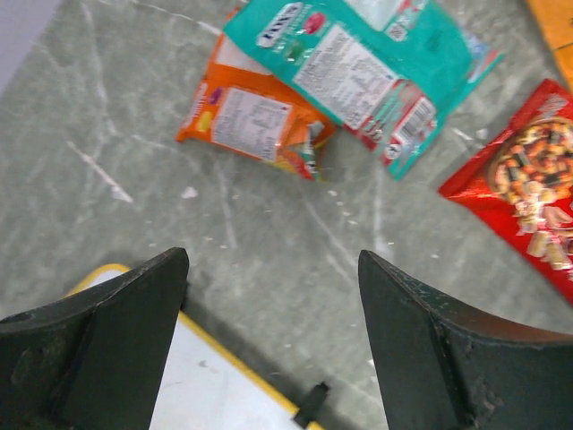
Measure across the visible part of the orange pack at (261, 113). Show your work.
Real size ≈ 12.3 cm
Endpoints: (199, 87), (326, 141)
Apparent size = √((326 - 199)² + (141 - 87)²) = 138 px
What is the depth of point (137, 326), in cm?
10.1
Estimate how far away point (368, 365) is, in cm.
28.6
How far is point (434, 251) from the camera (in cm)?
28.1
